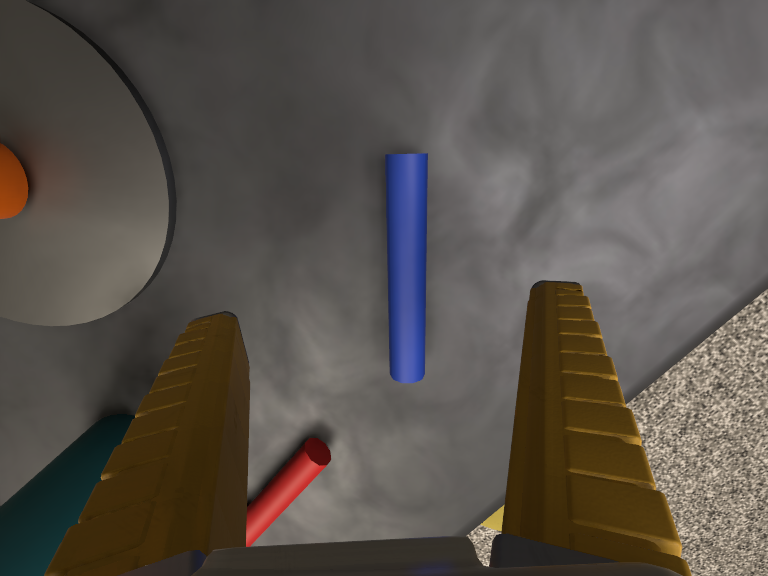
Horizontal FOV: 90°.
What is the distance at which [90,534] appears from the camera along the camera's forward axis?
2.55 inches

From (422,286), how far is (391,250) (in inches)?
1.06

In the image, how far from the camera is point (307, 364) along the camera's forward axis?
0.836 ft

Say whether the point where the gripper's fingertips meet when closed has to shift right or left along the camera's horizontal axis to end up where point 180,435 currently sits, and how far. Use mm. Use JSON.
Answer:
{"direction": "left", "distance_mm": 46}

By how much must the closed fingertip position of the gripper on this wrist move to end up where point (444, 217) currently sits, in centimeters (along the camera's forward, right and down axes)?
(5.2, 3.5, -5.7)

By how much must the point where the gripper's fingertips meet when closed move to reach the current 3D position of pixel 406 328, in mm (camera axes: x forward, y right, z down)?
(52, 13, 7)

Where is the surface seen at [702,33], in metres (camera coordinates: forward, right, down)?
(0.187, 0.154, -0.123)

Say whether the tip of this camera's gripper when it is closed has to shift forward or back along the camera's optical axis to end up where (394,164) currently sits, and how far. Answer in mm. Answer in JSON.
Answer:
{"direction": "forward", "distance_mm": 25}

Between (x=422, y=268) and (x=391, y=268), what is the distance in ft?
0.056

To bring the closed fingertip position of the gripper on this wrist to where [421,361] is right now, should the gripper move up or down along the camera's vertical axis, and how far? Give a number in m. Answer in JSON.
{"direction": "down", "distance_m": 0.027}

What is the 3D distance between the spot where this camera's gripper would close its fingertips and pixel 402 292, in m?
0.049

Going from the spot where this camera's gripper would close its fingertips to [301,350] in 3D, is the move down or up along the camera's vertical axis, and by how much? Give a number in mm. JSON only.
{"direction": "down", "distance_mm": 24}

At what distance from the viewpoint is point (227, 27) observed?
0.634 ft

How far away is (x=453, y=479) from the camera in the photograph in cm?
28.2

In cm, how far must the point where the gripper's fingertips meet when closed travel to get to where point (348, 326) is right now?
8.1

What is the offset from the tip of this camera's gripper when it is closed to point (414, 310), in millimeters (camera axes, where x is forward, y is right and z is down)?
(49, 17, -4)

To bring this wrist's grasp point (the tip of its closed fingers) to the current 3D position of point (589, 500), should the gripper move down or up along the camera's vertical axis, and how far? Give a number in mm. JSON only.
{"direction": "down", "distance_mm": 17}

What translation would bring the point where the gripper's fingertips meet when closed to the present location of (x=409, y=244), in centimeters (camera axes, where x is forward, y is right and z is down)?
(3.6, 1.4, -3.9)

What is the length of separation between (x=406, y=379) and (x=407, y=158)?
0.411ft

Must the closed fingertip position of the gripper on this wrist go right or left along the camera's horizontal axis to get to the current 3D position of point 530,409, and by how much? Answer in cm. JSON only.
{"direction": "right", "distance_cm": 3.3}
